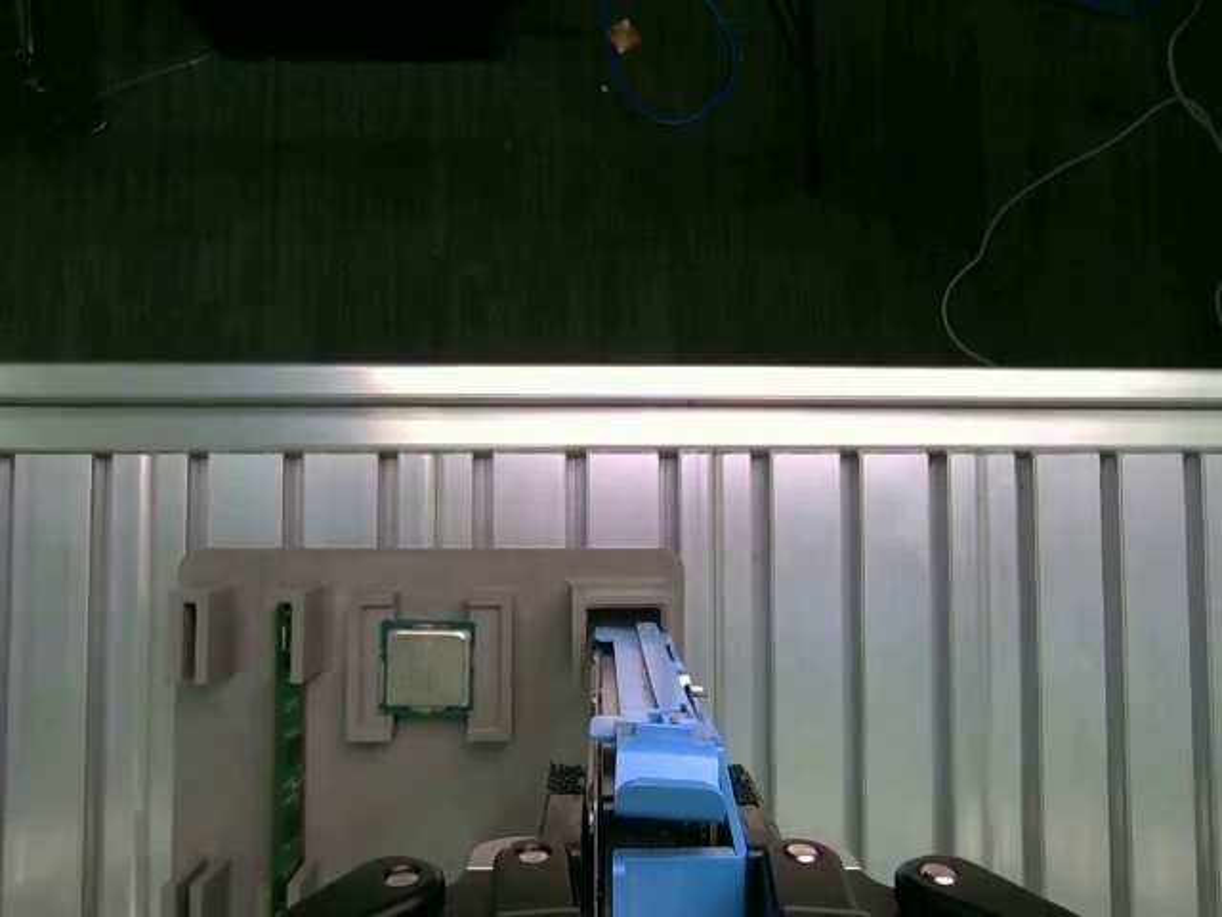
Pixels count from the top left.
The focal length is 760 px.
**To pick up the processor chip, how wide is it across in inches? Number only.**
1.4

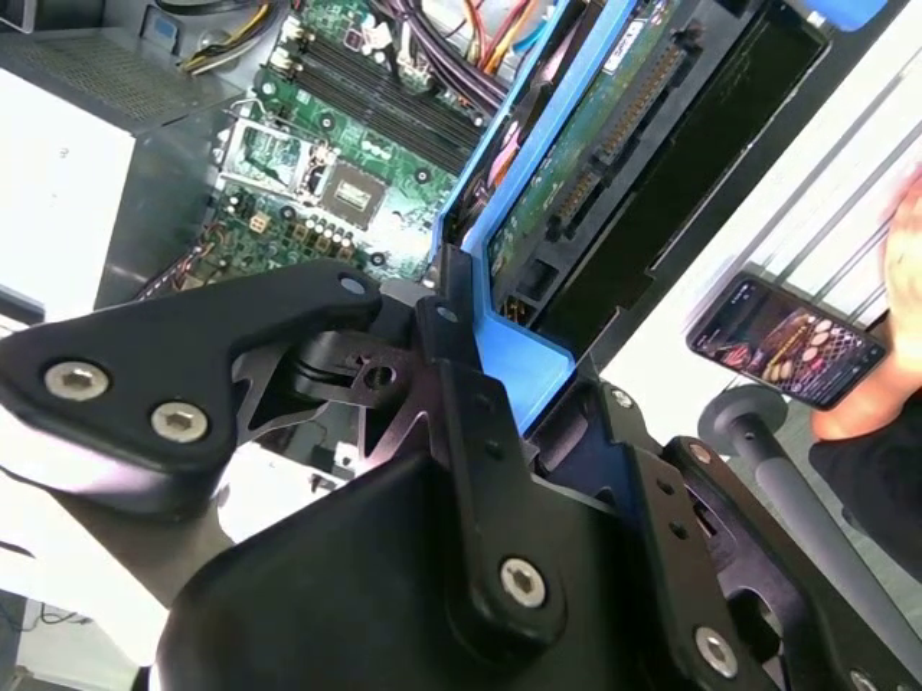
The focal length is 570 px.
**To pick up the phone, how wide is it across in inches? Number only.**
3.1

